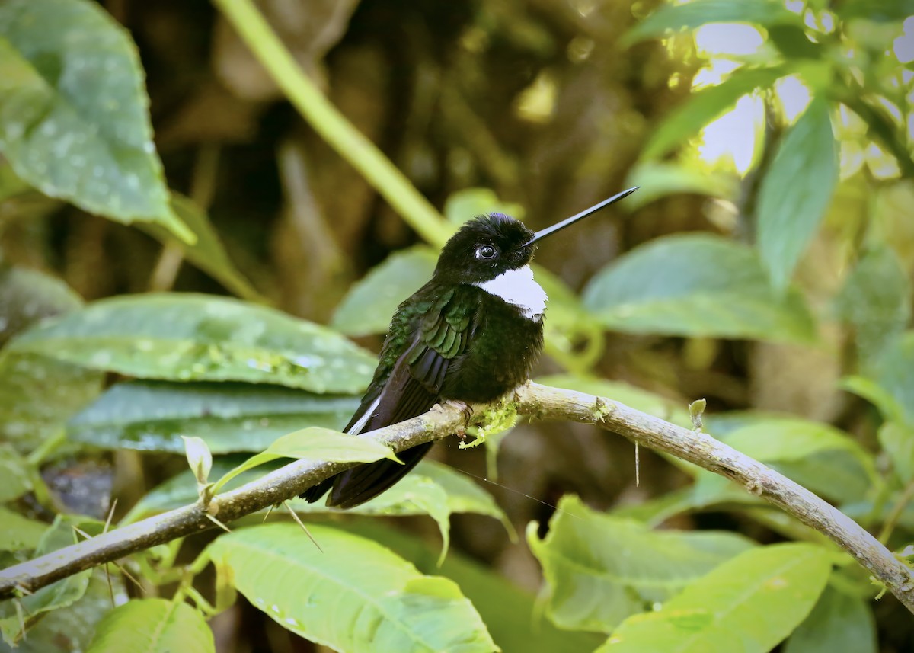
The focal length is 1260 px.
length the large green leaf at <201, 342> please
A rough figure will do.
=> Around 0.11 metres
I'd like to know the width of the hummingbird at <452, 340>. A rough figure will do.
=> Around 0.03 metres
